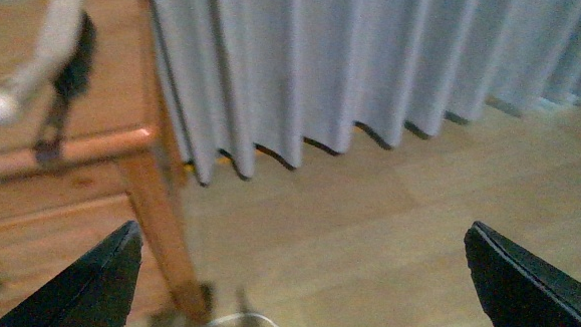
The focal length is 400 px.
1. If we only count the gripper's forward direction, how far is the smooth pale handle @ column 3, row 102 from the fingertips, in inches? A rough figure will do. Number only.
6
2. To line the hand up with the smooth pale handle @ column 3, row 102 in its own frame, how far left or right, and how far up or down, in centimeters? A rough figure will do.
18 left and 4 down
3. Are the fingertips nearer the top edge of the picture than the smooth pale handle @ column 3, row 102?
no
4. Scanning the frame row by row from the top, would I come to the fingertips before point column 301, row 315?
yes
